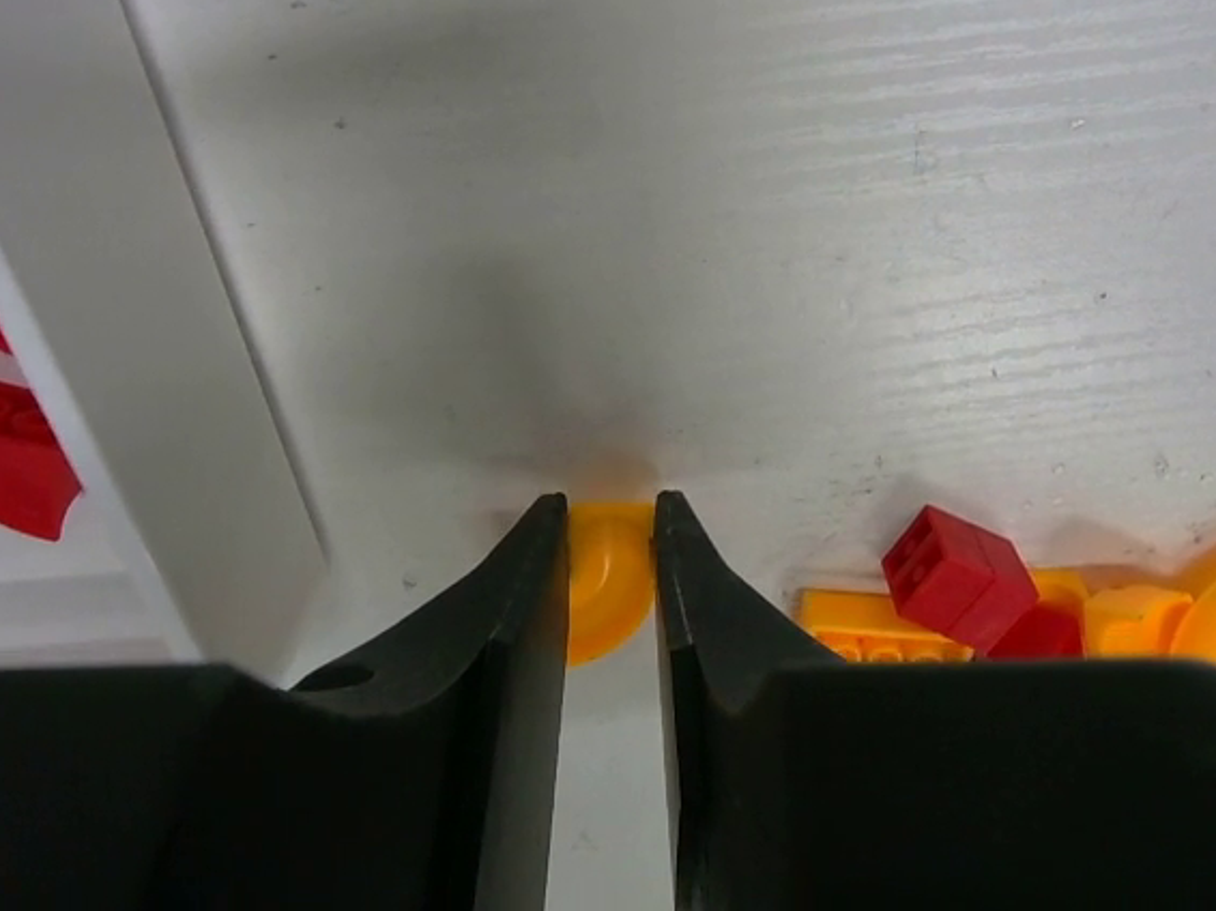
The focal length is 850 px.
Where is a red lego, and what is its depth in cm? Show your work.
Pixel: (11, 471)
Opposite edges: (17, 387), (17, 529)
Span in pixels = 529 - 387 = 142 px
True span: about 2.4 cm
Distance from the camera = focal length * true span / span in pixels = 850 * 2.4 / 142 = 14.4 cm
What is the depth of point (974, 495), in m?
0.158
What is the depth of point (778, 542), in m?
0.165
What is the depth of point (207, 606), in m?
0.129
